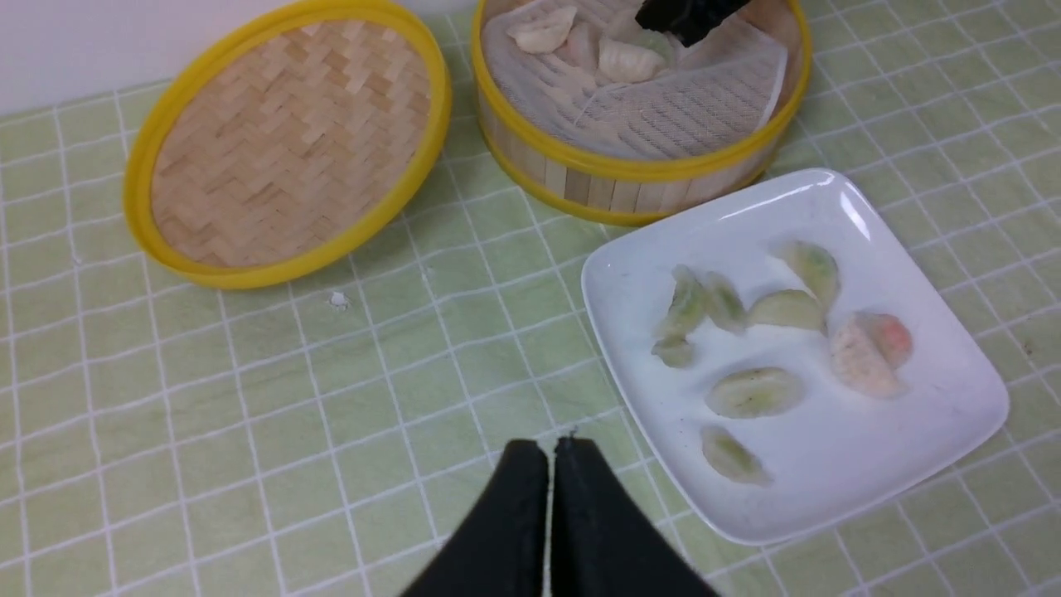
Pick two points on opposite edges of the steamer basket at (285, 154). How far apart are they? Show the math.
Real size ≈ 25.9 cm
Edge pixels: (141, 247), (435, 42)
Size in the image = √((435 − 141)² + (247 − 42)²) = 358 px
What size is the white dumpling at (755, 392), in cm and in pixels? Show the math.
Real size ≈ 7.0 cm
Edge pixels: (706, 398), (804, 387)
Size in the image = √((804 − 706)² + (398 − 387)²) = 99 px
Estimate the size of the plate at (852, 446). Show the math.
Real size ≈ 23.7 cm
Edge pixels: (711, 201), (875, 504)
Size in the image = √((875 − 711)² + (504 − 201)²) = 345 px
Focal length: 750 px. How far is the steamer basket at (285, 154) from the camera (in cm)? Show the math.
Distance from the camera = focal length × real size / size in the image = 750 × 25.9 / 358 = 54.3 cm
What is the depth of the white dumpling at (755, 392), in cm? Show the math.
Distance from the camera = focal length × real size / size in the image = 750 × 7.0 / 99 = 53.0 cm
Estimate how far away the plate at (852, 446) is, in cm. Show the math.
Distance from the camera = focal length × real size / size in the image = 750 × 23.7 / 345 = 51.5 cm
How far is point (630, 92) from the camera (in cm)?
60.1
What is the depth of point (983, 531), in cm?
47.9
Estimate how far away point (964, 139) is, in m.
0.618
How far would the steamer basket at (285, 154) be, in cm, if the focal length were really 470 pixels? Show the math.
Distance from the camera = focal length × real size / size in the image = 470 × 25.9 / 358 = 34.0 cm
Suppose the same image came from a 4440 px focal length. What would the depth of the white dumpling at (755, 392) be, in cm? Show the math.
Distance from the camera = focal length × real size / size in the image = 4440 × 7.0 / 99 = 313.9 cm
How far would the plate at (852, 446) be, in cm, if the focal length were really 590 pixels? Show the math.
Distance from the camera = focal length × real size / size in the image = 590 × 23.7 / 345 = 40.5 cm
